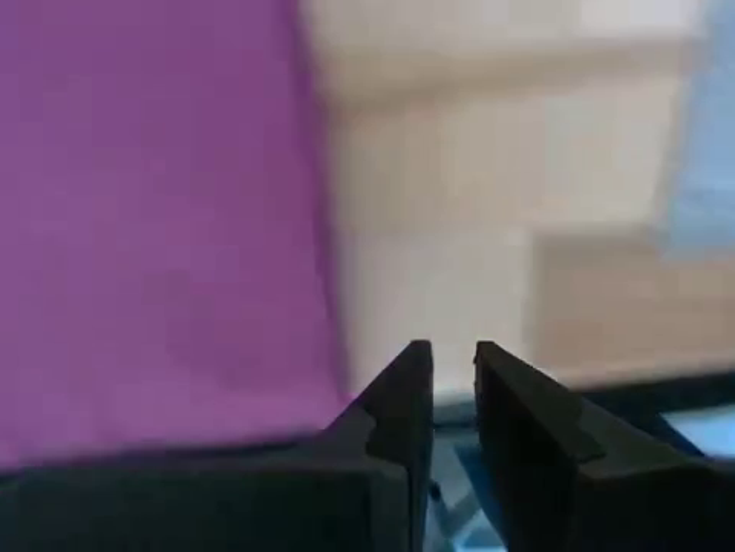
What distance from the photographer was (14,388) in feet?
0.475

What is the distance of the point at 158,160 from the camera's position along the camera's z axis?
11.6cm

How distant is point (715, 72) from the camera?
109mm

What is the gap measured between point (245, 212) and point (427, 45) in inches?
2.23

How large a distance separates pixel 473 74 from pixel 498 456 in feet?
0.265

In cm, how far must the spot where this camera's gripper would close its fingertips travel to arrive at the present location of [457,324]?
3.2

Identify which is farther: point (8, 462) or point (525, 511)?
point (8, 462)

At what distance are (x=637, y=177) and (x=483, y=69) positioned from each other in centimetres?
4.9

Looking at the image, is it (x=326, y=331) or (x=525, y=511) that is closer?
(x=525, y=511)

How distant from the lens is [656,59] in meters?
0.108

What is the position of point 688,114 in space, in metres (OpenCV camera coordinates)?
(0.078, -0.039, 0.113)

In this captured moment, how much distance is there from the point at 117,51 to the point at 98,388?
0.291 ft

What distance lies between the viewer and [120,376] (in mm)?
142

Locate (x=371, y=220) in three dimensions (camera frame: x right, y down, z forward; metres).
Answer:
(0.001, -0.014, 0.124)

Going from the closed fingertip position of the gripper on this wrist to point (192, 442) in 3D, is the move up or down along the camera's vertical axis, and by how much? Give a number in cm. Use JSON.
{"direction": "down", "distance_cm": 3.0}

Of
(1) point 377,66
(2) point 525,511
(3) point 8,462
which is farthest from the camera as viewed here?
(3) point 8,462

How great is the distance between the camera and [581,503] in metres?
0.055

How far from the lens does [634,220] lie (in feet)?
0.411

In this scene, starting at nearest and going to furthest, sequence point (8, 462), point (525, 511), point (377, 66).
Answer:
point (525, 511), point (377, 66), point (8, 462)

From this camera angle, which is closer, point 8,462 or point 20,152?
point 20,152

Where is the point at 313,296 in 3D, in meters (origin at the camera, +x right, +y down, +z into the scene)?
(-0.014, 0.005, 0.133)

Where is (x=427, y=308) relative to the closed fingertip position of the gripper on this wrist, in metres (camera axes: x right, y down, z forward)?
(-0.004, -0.011, 0.028)

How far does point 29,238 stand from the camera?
0.408ft

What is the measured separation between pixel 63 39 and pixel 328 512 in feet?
0.368

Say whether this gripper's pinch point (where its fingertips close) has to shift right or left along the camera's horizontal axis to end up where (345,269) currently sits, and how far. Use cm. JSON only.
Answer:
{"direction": "left", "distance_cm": 2.6}

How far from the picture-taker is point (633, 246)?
12.8 cm
